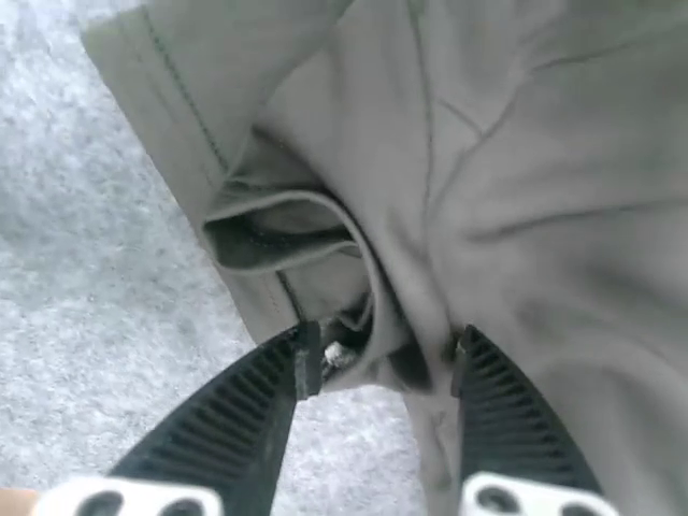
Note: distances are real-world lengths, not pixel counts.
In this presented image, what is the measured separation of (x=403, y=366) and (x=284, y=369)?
61 mm

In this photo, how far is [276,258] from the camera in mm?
144

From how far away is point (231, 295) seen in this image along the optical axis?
165 mm

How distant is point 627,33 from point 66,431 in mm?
235

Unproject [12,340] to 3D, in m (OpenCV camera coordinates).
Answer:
(-0.121, 0.029, 0.171)

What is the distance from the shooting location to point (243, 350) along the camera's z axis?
0.582 feet

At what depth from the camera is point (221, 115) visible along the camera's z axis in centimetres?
13.7

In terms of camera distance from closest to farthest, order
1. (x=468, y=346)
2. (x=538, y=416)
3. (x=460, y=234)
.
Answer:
(x=538, y=416) < (x=468, y=346) < (x=460, y=234)

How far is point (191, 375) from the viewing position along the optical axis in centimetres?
18.3

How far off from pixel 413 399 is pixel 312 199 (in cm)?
8.7

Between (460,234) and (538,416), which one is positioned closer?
(538,416)

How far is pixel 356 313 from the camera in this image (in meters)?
0.16

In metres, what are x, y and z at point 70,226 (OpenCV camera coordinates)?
(-0.090, -0.010, 0.153)

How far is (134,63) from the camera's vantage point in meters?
0.13

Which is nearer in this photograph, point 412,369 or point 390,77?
point 390,77

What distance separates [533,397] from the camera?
0.330 ft

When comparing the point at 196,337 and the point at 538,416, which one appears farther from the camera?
the point at 196,337

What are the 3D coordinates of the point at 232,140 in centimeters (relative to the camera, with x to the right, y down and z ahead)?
(-3.5, -3.4, 14.0)

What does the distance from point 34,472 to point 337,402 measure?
134 mm

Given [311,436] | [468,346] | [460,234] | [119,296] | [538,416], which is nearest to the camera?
[538,416]

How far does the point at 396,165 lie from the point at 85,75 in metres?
0.09

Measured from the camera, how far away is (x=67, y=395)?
186mm

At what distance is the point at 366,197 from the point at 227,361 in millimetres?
87
